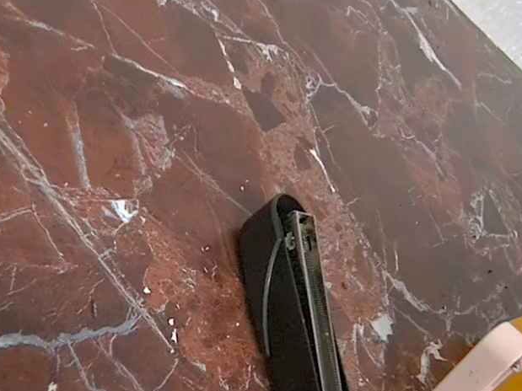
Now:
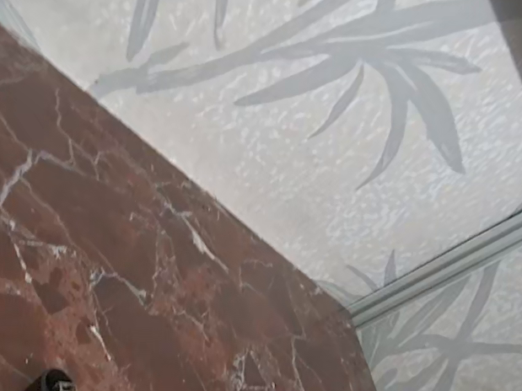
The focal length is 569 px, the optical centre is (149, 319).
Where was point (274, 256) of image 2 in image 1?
[512, 70]
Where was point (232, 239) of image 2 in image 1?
[463, 46]
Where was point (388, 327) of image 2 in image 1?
out of view
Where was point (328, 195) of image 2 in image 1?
out of view
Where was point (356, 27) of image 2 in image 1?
out of view
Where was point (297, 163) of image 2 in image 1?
out of view
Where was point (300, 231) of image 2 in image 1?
out of view
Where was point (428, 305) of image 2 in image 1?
out of view
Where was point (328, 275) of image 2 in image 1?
out of view
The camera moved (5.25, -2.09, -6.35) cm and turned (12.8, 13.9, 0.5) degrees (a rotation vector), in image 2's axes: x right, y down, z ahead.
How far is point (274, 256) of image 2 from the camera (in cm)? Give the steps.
In image 1: (512, 70)
Lens distortion: small, but non-square pixels can throw off triangulation
Estimated depth: about 79.2 cm
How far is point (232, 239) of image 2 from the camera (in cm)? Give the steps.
In image 1: (463, 46)
Lens distortion: small, but non-square pixels can throw off triangulation
Estimated depth: about 70.4 cm
